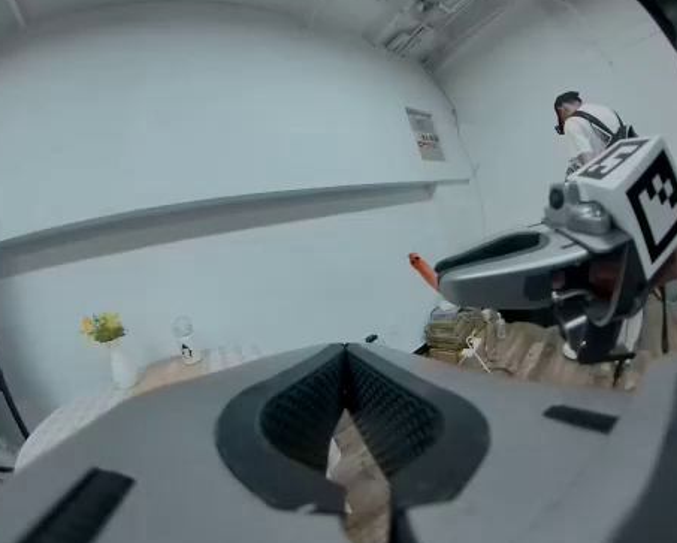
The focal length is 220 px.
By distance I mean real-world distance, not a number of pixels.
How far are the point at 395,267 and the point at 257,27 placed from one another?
7.051ft

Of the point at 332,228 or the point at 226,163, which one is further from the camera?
the point at 332,228

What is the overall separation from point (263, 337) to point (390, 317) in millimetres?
940

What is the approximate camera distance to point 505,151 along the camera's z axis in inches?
70.68

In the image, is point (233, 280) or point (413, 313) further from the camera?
point (413, 313)

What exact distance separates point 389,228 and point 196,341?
4.918 feet

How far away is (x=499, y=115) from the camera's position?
1.70 metres

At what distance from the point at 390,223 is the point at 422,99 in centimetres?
147.6

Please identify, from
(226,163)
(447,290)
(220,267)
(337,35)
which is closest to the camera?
(447,290)

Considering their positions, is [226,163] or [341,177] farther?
[341,177]

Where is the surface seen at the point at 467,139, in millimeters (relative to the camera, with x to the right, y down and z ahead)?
(1497, -1459, 2084)

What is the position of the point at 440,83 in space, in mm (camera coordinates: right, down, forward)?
(1287, -2282, 2036)

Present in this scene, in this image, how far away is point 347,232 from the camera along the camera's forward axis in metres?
1.54

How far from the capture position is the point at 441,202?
6.753 ft

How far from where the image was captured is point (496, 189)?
2004 millimetres

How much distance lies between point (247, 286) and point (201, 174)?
64.8 centimetres

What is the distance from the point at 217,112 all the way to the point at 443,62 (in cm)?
272.9

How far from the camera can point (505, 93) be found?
154.1cm

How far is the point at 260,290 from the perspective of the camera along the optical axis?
1.27 m

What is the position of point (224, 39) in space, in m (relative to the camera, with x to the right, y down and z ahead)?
(-0.781, -1.492, 0.913)

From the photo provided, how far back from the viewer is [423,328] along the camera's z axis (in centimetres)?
190.7

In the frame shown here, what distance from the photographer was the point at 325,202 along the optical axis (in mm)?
1453

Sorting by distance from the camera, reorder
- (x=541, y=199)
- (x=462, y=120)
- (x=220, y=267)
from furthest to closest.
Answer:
(x=462, y=120) → (x=541, y=199) → (x=220, y=267)
